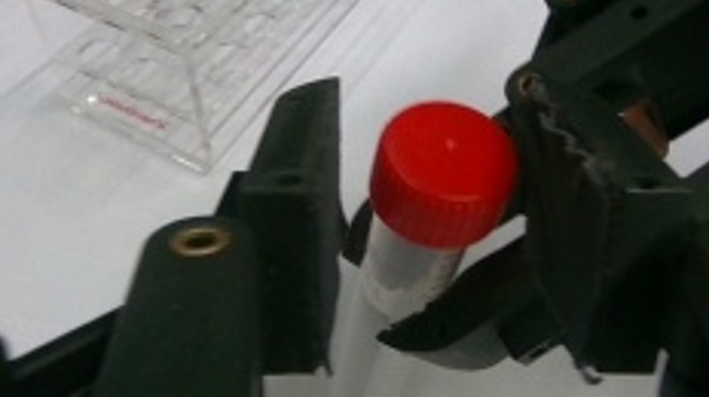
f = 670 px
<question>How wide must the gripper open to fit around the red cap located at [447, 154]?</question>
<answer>~0.8 inches.</answer>
